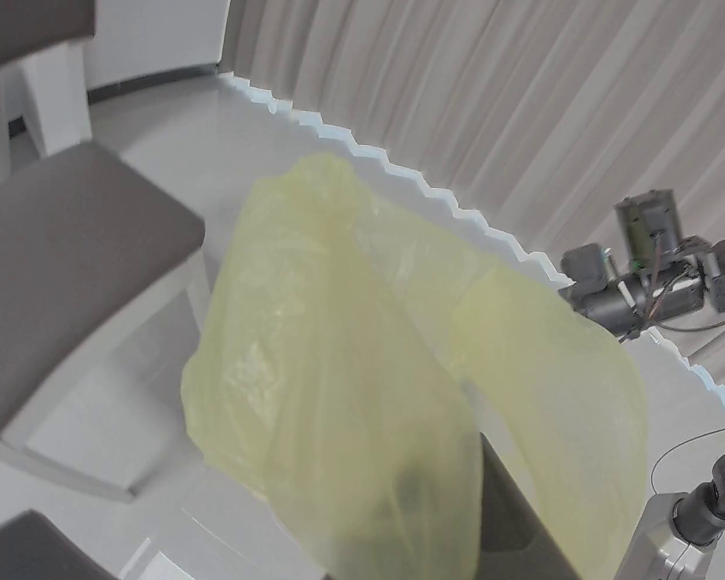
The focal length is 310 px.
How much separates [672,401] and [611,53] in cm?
153.2

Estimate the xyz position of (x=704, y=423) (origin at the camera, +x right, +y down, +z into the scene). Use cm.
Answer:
(161.4, 72.3, 82.7)

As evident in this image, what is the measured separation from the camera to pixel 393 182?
4.437 ft

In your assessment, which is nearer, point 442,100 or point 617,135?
point 617,135

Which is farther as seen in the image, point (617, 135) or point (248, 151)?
point (248, 151)

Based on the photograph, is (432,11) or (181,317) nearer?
(181,317)

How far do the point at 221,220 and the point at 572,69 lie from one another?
1362 mm

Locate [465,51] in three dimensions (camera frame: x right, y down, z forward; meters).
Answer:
(0.374, -1.003, 1.005)

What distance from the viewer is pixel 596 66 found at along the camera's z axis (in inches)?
28.59

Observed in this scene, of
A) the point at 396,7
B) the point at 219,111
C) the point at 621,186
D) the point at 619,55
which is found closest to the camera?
the point at 619,55

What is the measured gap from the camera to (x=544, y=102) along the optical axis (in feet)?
3.03

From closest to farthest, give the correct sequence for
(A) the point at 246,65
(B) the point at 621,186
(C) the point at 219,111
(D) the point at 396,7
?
(B) the point at 621,186 < (D) the point at 396,7 < (C) the point at 219,111 < (A) the point at 246,65

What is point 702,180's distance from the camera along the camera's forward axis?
65.7cm

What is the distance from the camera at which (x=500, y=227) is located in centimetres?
135.4

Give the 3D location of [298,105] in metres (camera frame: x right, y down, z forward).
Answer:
(-0.401, -1.008, 1.559)

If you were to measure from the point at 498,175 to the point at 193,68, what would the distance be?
6.362ft

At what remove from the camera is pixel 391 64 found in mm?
1181

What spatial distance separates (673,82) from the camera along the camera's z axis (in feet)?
1.86

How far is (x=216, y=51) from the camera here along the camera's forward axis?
160.3 centimetres

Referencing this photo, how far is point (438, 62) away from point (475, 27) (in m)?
0.22

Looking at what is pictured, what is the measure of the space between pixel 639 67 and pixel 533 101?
17.43 inches

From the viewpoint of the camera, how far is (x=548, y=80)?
86.3 centimetres

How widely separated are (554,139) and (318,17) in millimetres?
1279
